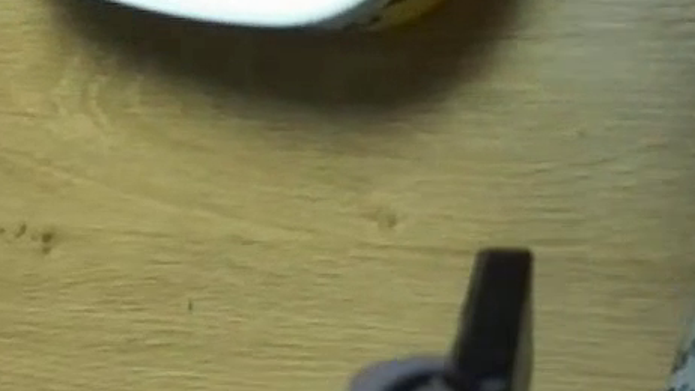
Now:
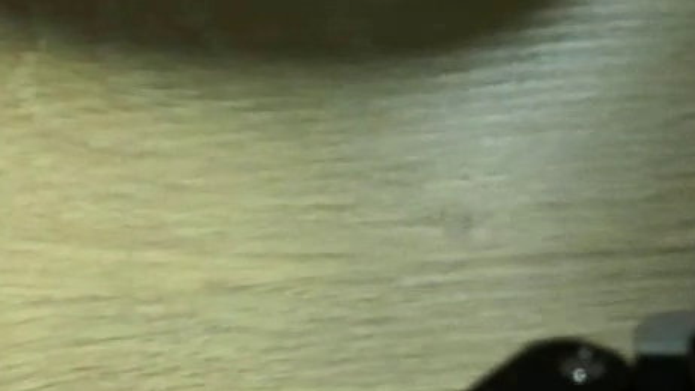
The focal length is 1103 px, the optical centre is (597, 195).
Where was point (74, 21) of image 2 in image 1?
[168, 57]
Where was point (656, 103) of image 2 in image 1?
[521, 159]
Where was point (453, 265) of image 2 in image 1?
[380, 247]
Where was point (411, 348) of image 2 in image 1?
[347, 296]
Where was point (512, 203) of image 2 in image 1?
[421, 213]
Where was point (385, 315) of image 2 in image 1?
[334, 273]
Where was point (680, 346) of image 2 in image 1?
on the gripper
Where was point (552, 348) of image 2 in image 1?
on the gripper
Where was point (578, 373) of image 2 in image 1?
on the gripper
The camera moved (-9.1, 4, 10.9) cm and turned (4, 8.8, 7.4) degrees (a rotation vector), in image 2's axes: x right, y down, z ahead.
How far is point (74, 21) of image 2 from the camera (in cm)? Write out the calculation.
Same point in image 1: (168, 57)
Lens distortion: small
Without the rotation = (168, 57) rotated by (-4, -8.8, -7.4) degrees = (-49, 199)
Disparity in y = 199 − 21 = 178 px
Pixels from centre = 199 − 195 = 4 px
Depth = (focal length × move down − pixels from centre × move ahead) / disparity = (1103 × 4 − 4 × 10.9) / 178 = (4412 − 43.6) / 178 = 4368.4 / 178 = 24.5 cm
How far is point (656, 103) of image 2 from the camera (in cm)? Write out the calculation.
Same point in image 1: (521, 159)
Lens distortion: small
Without the rotation = (521, 159) rotated by (-4, -8.8, -7.4) degrees = (349, 257)
Disparity in x = 349 − 656 = -307 px
Pixels from centre = 349 − 597 = -248 px
Depth = (focal length × move right − pixels from centre × move ahead) / disparity = (1103 × (-9.1) − (-248) × 10.9) / (-307) = (-10037.3 − (-2703.2)) / (-307) = -7334.1 / (-307) = 23.9 cm
